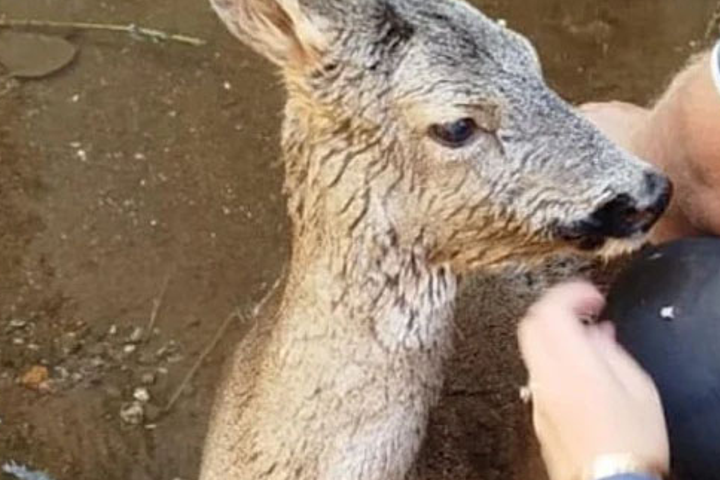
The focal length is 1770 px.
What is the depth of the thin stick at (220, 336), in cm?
292.6
